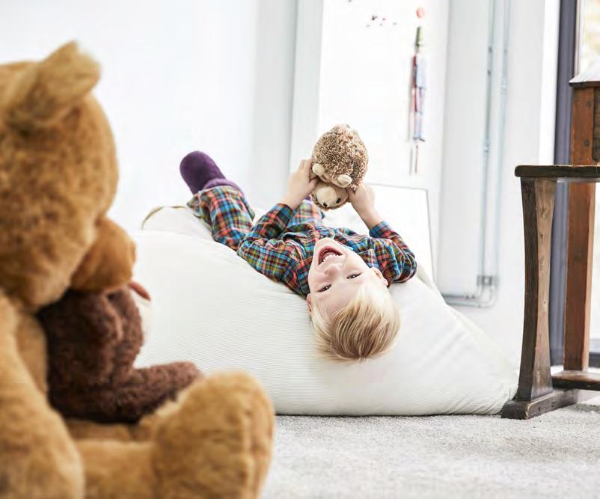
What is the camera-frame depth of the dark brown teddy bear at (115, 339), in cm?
169.0
